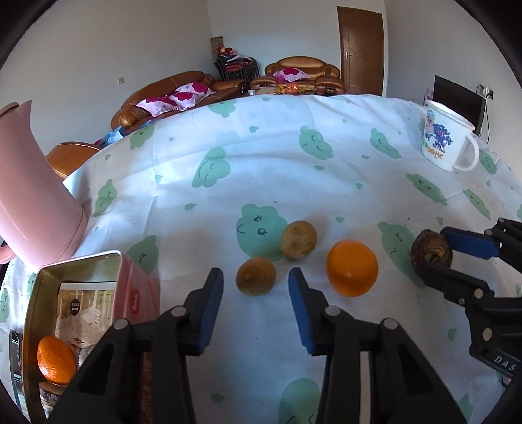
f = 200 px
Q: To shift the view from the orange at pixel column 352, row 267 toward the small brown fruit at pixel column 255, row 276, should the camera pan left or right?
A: left
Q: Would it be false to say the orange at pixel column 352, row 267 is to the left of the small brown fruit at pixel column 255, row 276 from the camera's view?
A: yes
